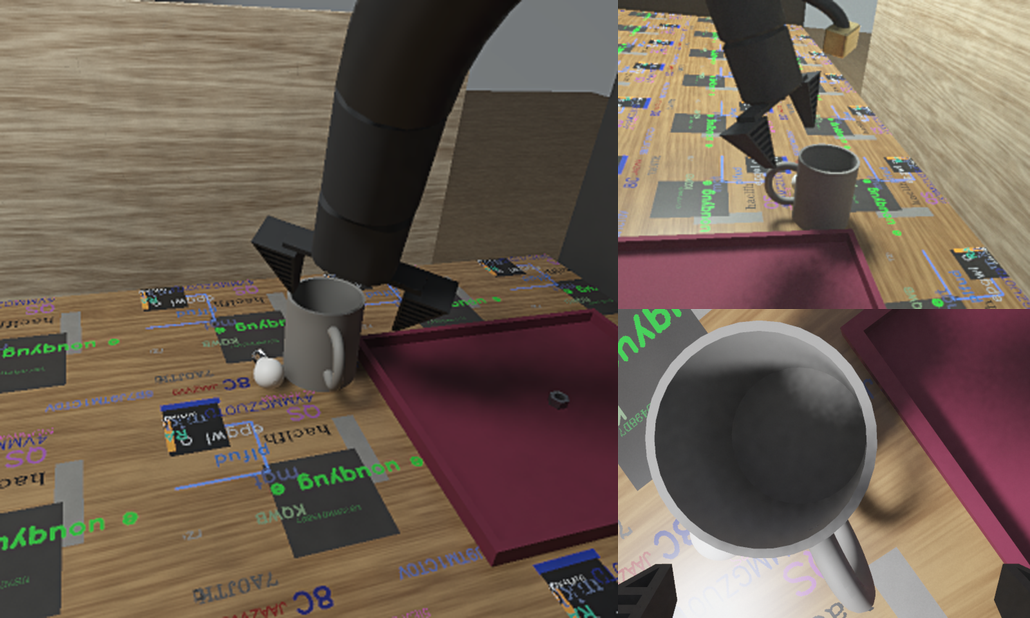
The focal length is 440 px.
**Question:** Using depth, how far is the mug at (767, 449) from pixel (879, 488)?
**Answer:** 5.8 centimetres.

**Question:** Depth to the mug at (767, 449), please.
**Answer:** 21.2 centimetres.

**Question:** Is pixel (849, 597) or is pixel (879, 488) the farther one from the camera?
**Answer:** Pixel (879, 488).

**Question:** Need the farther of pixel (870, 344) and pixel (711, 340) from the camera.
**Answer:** Pixel (870, 344).

